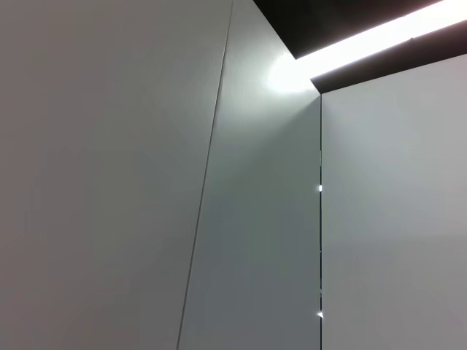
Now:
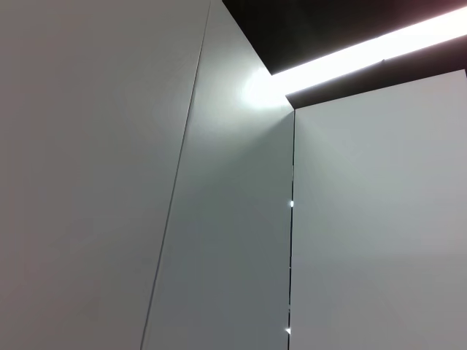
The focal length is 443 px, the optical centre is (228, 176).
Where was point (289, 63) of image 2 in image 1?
[314, 45]
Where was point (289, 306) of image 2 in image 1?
[320, 291]
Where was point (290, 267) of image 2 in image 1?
[320, 252]
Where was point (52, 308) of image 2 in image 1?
[97, 294]
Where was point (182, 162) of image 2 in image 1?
[211, 153]
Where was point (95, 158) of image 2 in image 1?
[129, 152]
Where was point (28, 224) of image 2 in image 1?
[71, 217]
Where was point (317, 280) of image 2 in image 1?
[348, 264]
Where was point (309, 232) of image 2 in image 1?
[338, 217]
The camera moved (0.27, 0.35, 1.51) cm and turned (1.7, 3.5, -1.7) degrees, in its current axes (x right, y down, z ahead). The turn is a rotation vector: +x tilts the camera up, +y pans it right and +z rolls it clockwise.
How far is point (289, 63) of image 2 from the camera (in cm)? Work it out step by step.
Match in image 1: (314, 45)
Lens distortion: small
With the camera's turn undone = (314, 45) rotated by (-1.7, -3.5, 1.7) degrees = (289, 63)
Parallax in x = 289 − 289 = 0 px, too small to triangulate
Depth ≈ 296.4 cm
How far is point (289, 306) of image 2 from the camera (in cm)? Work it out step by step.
Match in image 1: (320, 291)
Lens distortion: small
With the camera's turn undone = (320, 291) rotated by (-1.7, -3.5, 1.7) degrees = (289, 306)
Parallax in x = 289 − 289 = 0 px, too small to triangulate
Depth ≈ 89.5 cm
